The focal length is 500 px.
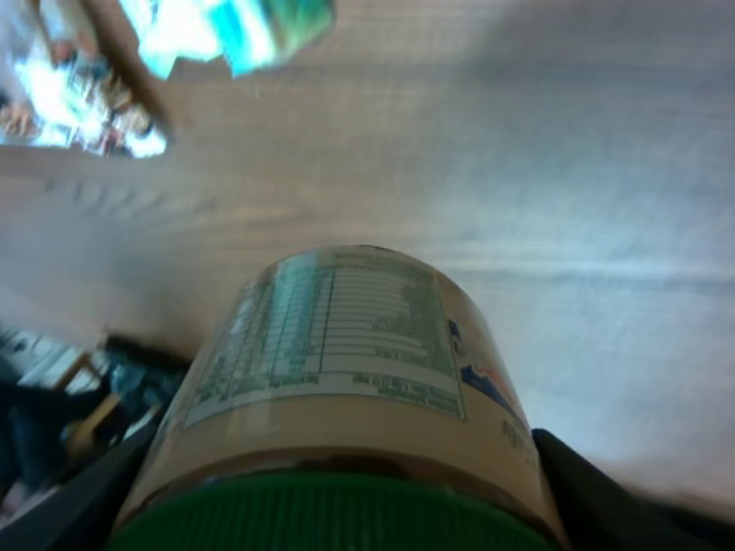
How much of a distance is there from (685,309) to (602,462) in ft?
0.477

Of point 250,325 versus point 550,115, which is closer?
point 250,325

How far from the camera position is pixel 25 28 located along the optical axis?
25.4 cm

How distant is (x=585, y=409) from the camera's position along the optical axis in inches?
12.26

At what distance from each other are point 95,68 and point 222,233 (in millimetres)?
129

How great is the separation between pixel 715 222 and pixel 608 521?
19.7cm

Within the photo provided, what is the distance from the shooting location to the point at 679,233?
0.220m

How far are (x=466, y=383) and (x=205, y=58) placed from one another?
9.89 inches

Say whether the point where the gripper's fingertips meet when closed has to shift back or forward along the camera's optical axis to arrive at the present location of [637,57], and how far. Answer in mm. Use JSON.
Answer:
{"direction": "forward", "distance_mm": 91}

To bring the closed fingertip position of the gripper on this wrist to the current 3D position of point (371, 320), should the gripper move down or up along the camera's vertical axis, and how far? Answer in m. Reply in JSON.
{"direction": "up", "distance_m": 0.027}

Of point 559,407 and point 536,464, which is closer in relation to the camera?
point 536,464

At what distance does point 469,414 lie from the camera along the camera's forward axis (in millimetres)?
72

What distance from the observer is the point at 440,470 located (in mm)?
62

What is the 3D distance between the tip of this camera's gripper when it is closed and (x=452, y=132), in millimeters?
178

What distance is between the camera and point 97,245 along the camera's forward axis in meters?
0.440

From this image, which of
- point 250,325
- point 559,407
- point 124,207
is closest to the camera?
point 250,325

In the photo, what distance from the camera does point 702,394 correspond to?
268 millimetres

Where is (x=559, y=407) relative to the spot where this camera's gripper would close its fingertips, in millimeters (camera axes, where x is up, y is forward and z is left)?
(-50, 226, -126)

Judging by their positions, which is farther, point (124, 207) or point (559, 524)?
point (124, 207)

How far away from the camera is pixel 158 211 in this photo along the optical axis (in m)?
0.371

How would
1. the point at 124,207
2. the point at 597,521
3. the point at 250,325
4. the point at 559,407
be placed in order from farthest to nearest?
the point at 124,207
the point at 559,407
the point at 250,325
the point at 597,521

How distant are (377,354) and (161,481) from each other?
35 mm

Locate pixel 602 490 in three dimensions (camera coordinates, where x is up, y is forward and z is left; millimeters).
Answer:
(-30, 69, -32)

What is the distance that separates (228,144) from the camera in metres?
0.298

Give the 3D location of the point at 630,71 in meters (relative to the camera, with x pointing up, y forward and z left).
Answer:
(0.078, 0.189, -0.100)

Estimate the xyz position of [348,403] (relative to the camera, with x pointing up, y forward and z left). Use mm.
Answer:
(-18, 68, 3)

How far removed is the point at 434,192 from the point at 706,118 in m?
0.118
